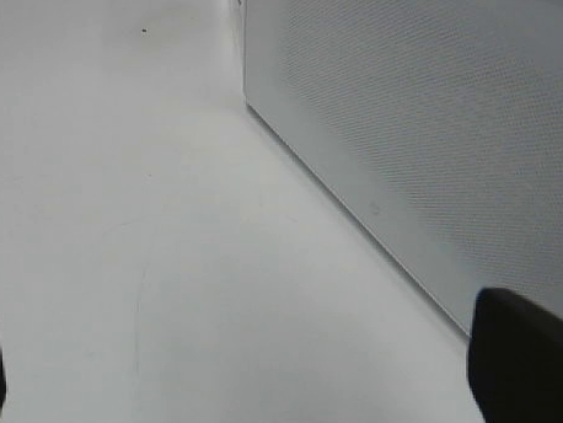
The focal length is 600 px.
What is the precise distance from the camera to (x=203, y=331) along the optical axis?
395mm

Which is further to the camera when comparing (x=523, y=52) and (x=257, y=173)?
(x=257, y=173)

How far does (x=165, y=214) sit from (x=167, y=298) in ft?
0.250

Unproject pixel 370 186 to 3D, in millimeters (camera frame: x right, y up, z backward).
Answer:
(61, 17, -425)

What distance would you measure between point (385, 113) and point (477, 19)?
96 mm

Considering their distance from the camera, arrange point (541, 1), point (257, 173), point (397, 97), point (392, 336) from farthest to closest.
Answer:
1. point (257, 173)
2. point (392, 336)
3. point (397, 97)
4. point (541, 1)

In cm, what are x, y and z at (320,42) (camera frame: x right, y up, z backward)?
(2.5, 11.2, -40.6)

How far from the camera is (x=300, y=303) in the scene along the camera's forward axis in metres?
0.413

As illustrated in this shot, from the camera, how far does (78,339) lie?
387mm

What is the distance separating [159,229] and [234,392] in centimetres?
14.1

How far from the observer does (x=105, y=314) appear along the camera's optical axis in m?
0.401

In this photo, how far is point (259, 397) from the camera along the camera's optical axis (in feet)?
1.207

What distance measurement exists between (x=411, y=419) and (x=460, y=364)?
0.166 feet

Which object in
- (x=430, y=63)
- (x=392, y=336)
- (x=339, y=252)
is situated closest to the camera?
(x=430, y=63)

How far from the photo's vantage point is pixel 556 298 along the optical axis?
316mm

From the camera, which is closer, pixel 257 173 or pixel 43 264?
pixel 43 264

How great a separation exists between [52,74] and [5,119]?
0.072m

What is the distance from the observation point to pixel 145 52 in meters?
0.597

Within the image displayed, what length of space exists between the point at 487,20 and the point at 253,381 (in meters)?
0.238

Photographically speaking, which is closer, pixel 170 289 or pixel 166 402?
pixel 166 402

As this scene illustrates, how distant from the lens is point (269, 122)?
1.709ft

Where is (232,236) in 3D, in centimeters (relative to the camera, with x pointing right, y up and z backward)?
(-3.6, -1.9, -44.8)

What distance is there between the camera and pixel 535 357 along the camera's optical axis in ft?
0.336
